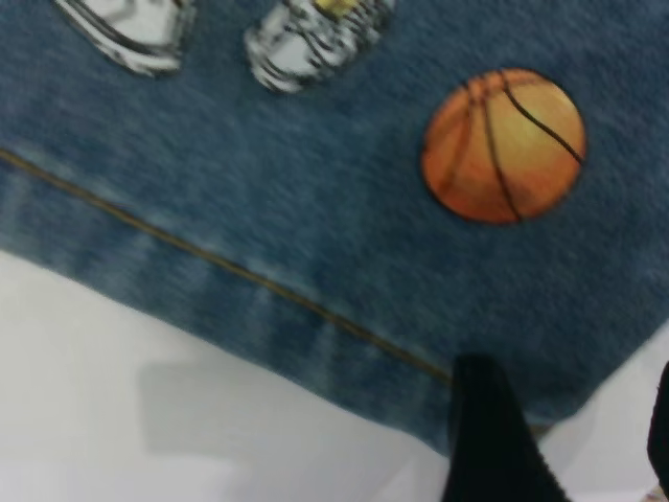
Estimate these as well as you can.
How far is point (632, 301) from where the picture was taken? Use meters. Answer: 0.12 meters
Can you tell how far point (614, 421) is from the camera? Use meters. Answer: 0.13 meters
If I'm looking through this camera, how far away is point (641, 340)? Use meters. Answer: 0.12 meters
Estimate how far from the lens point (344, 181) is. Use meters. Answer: 0.11 meters
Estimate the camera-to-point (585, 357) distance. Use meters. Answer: 0.12 meters
